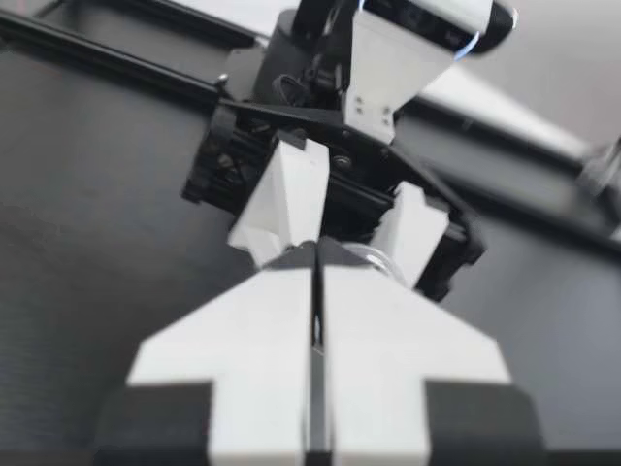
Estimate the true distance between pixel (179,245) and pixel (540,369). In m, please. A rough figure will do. roughly 0.30 m
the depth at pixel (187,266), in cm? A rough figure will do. 45 cm from the camera.
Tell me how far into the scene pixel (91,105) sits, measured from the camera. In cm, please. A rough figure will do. Estimated at 56 cm.
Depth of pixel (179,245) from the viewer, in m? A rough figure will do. 0.47 m, roughly.
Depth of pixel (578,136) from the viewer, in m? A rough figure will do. That's 0.80 m.
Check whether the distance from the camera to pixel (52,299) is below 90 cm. Yes.
